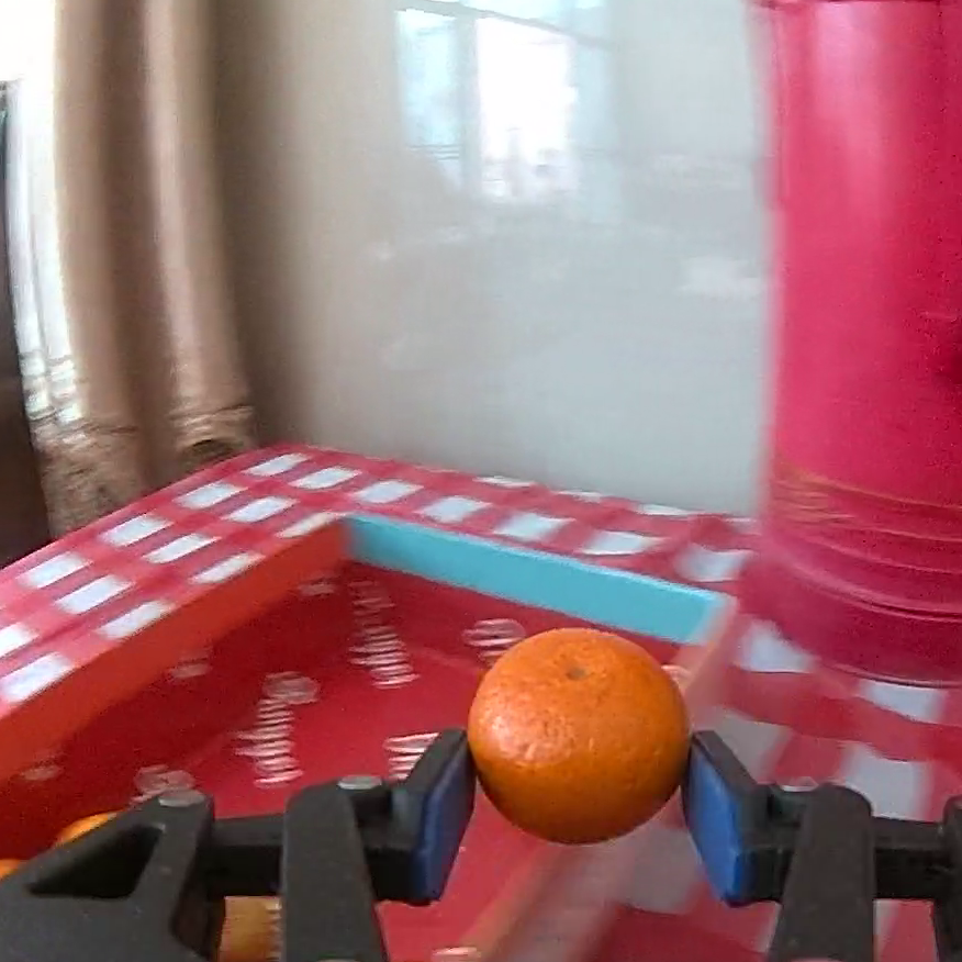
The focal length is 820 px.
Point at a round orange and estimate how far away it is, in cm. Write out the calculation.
Pixel: (578, 729)
Edge pixels: (474, 761), (684, 709)
Span in the image = √((684 - 474)² + (761 - 709)²) = 216 px
Real span ≈ 3.2 cm
Depth = focal length × real span / span in the image = 820 × 3.2 / 216 = 12.1 cm
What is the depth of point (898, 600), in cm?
29.1
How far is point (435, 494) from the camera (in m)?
0.482
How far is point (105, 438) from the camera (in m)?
0.559
